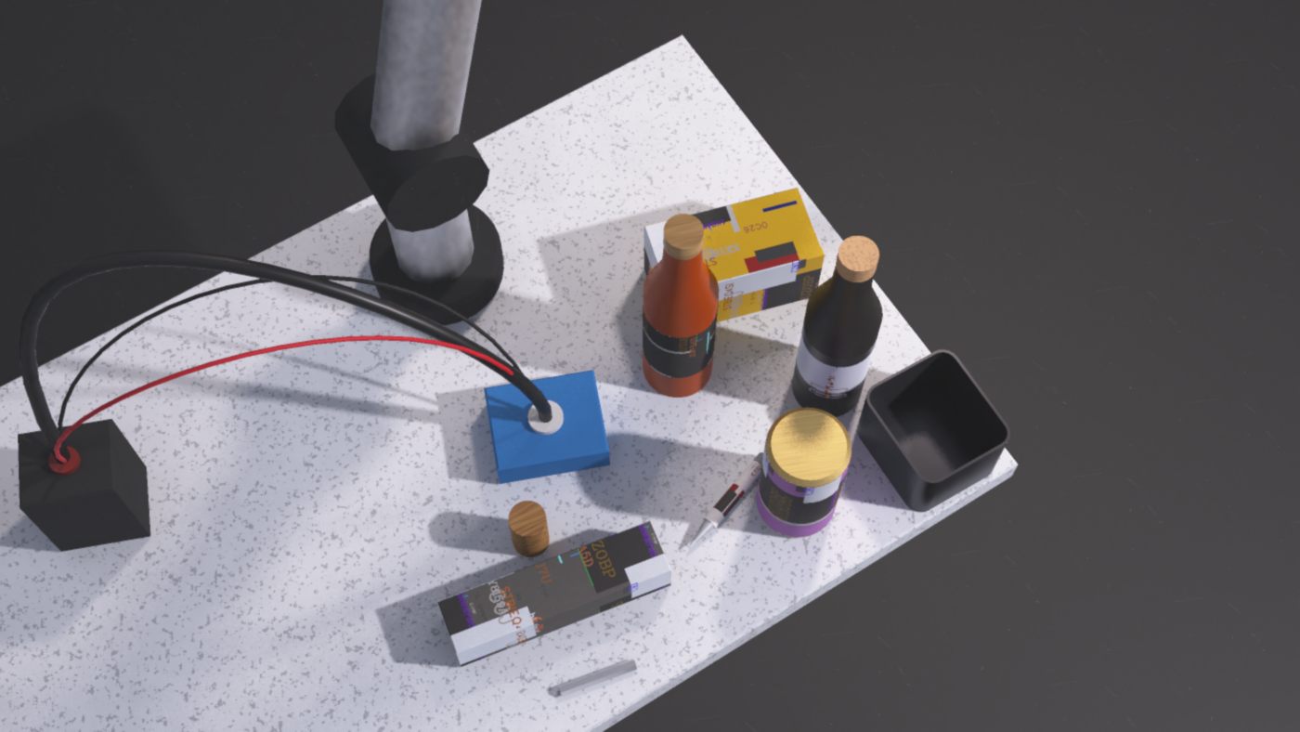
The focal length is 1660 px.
Operator: Where along the depth axis is the marker located at (730, 498), counting from the camera? Answer in metres.
Robot: 1.36
Operator: Next, the distance between the spot at pixel (760, 331) and the box located at (754, 252). Answer in metres.
Robot: 0.08
Operator: What's the distance between the marker located at (730, 498) and the spot at pixel (438, 284)? Answer in metres.
Robot: 0.31
Operator: So how far away from us is the bin located at (931, 430) in this picture? Answer in metres.
Robot: 1.40
